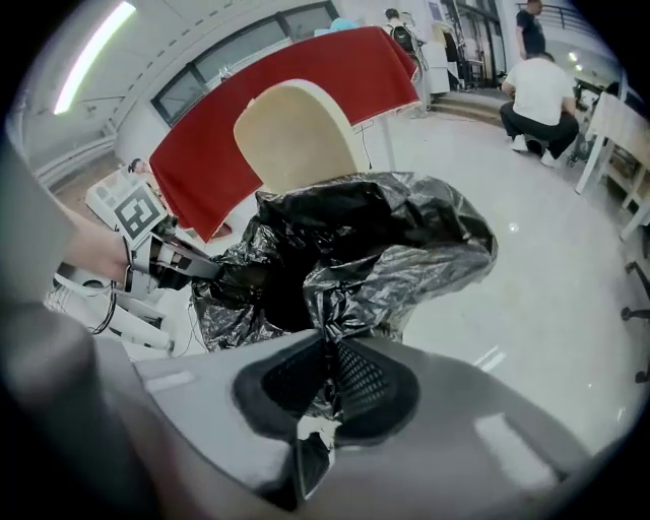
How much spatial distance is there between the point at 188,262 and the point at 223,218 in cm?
37.3

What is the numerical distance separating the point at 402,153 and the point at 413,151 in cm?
9.7

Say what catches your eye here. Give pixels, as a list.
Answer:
- bag [327, 336]

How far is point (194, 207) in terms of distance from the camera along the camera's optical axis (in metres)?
0.403

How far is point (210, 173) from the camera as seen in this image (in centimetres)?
36.6

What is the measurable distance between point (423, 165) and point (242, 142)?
32.57 inches

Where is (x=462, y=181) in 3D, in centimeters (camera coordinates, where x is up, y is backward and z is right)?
(44.5, -68.1, 79.8)

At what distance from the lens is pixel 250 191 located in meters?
0.453

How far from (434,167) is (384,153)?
35.1 centimetres

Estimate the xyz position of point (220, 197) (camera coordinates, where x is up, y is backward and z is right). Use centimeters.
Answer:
(19.5, -43.2, -35.6)

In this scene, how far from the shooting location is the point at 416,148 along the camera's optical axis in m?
0.588

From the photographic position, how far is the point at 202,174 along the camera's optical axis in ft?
1.177

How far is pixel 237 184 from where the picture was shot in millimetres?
420

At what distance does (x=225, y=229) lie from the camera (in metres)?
0.619

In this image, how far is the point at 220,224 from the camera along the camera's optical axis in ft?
1.589
